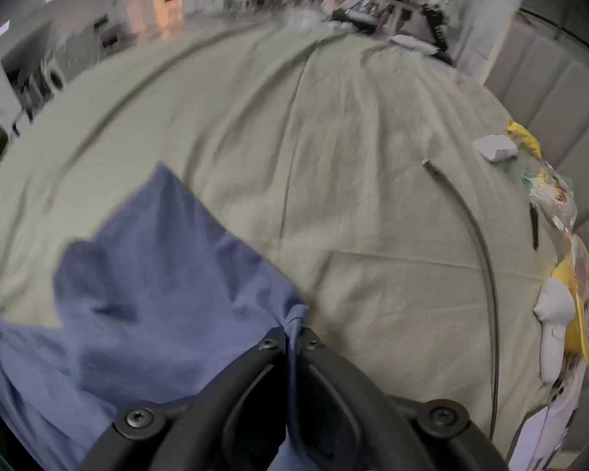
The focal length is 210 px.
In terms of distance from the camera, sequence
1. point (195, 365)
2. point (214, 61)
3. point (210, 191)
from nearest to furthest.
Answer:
point (195, 365) < point (210, 191) < point (214, 61)

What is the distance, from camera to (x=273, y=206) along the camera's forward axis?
0.16m

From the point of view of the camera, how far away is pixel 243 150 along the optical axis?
0.618 ft

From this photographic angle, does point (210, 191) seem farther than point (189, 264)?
Yes

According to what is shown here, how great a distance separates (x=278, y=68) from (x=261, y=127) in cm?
16.8

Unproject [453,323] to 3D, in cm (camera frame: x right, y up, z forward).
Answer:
(12.3, -6.8, 12.7)

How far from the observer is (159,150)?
189 millimetres

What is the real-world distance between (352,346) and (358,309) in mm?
26

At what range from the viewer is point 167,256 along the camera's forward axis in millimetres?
142

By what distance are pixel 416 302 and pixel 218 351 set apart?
14.2cm

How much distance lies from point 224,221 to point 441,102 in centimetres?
41.4

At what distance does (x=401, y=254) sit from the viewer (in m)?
0.15

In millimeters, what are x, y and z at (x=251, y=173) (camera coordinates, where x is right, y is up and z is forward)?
(-37, 53, 177)

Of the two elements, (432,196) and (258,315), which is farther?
(432,196)

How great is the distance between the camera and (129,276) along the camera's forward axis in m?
0.14

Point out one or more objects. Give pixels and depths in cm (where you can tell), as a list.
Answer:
- white controller [554,325]
- shirt [148,286]: 13.4 cm
- dark cable [483,246]

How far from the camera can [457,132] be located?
0.24 metres

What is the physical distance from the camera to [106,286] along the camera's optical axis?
0.416ft
